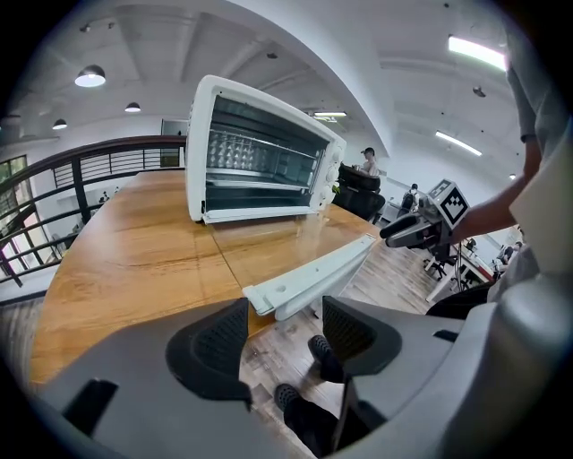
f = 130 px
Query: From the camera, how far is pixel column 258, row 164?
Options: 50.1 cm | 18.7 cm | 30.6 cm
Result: 50.1 cm
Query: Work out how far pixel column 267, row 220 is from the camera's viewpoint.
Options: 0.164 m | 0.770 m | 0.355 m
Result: 0.355 m
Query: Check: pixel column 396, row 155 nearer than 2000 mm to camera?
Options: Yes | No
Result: No
